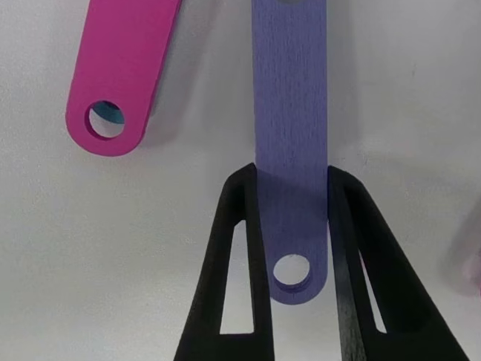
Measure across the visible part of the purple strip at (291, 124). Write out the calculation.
Physical span ≈ 1.7 cm
Endpoints: (255, 125), (327, 124)
Apparent span = √((327 - 255)² + (125 - 124)²) = 72 px
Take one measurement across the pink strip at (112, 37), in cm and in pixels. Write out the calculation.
Physical span ≈ 2.1 cm
Endpoints: (83, 31), (167, 50)
Apparent span = √((167 - 83)² + (50 - 31)²) = 86 px
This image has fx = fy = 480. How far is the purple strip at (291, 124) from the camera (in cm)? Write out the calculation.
Depth = focal length · physical span / apparent span = 480 · 1.7 / 72 = 11.3 cm
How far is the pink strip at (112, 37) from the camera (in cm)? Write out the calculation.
Depth = focal length · physical span / apparent span = 480 · 2.1 / 86 = 11.7 cm
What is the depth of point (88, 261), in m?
0.14
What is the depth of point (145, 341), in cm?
14.9
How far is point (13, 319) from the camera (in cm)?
14.4
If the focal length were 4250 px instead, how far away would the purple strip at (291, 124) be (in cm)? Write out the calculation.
Depth = focal length · physical span / apparent span = 4250 · 1.7 / 72 = 100.3 cm
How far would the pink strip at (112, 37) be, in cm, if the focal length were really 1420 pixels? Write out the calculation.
Depth = focal length · physical span / apparent span = 1420 · 2.1 / 86 = 34.7 cm
